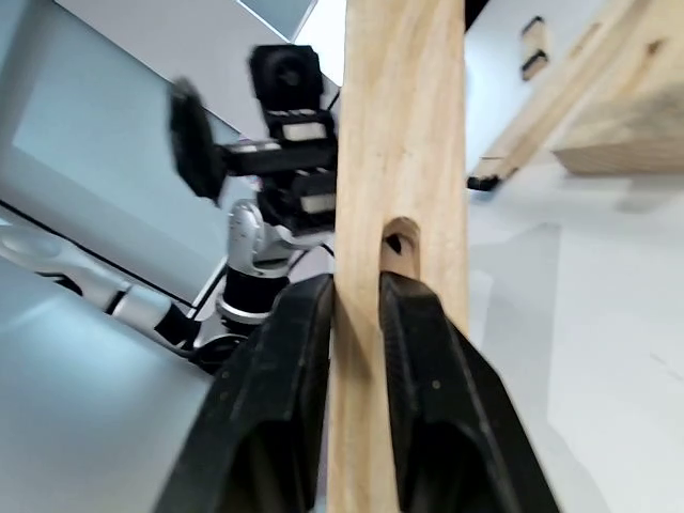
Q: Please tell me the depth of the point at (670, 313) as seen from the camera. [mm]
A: I'd say 120 millimeters.
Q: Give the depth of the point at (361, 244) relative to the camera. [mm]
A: The depth is 103 millimeters.
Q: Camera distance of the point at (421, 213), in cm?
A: The camera is 10.6 centimeters from the point at (421, 213).
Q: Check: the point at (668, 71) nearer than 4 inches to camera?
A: No
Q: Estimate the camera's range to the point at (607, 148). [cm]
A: Looks like 17.0 centimeters.
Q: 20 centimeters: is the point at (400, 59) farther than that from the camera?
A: No
